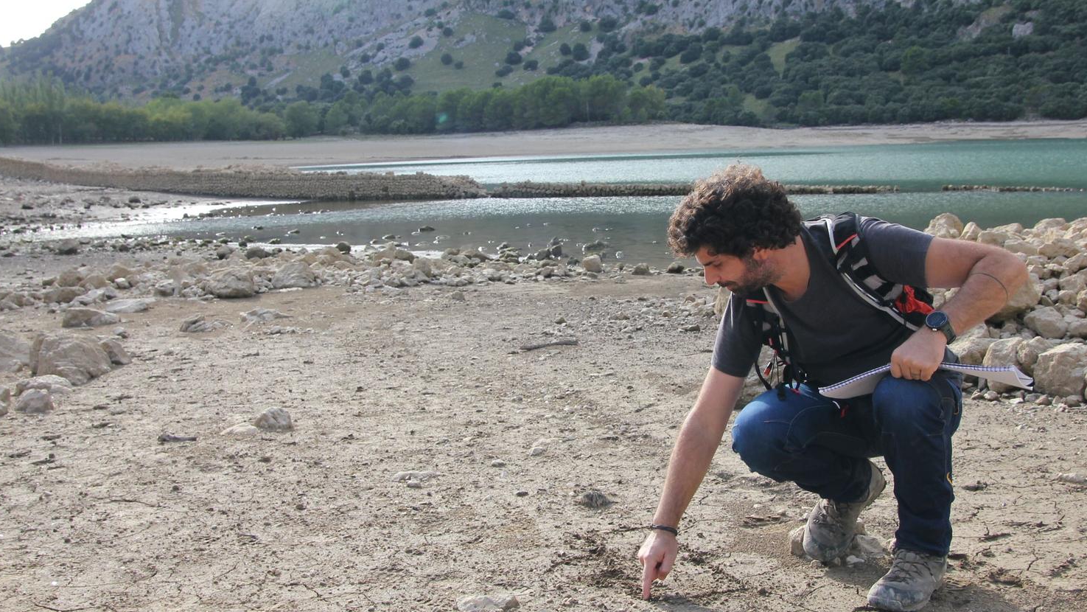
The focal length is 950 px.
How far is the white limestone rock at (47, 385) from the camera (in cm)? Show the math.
Edges: (14, 390), (73, 387)
Physical size ≈ 37.4 cm
Apparent size = √((73 - 14)² + (390 - 387)²) = 59 px
Depth = focal length × physical size / apparent size = 950 × 37.4 / 59 = 602.2 cm
